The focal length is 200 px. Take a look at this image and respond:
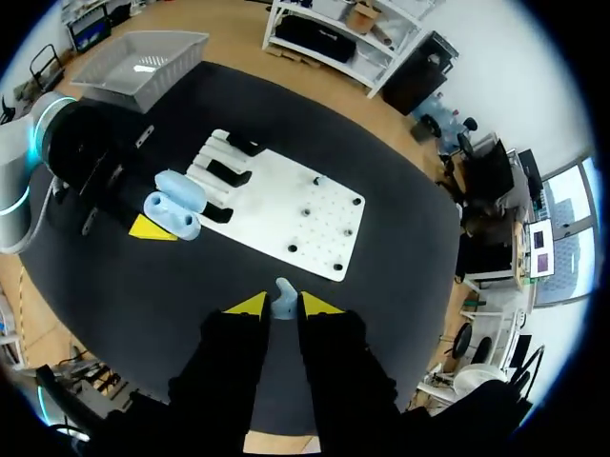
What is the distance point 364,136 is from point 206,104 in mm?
342

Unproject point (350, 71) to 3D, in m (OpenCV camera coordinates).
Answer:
(0.535, -1.389, 1.421)

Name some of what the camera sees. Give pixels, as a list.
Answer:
- earbud [283, 290]

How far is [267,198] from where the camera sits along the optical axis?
1.003 feet

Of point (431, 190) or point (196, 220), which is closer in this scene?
point (196, 220)

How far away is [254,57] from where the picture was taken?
52.31 inches

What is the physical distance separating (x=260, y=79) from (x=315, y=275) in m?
0.424

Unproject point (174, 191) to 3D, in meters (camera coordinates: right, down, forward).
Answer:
(-0.089, -0.023, 0.134)

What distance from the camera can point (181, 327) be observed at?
9.23 inches

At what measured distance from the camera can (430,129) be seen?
1387mm

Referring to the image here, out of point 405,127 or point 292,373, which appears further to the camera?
point 405,127

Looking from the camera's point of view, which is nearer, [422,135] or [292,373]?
[292,373]

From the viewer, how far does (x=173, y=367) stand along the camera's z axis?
0.212 meters

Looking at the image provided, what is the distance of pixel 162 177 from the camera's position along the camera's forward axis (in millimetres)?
130

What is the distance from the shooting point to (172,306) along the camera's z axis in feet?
0.780

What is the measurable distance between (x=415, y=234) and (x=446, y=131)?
6.887 ft

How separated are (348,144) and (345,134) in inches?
1.00

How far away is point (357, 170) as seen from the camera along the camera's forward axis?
1.222 ft
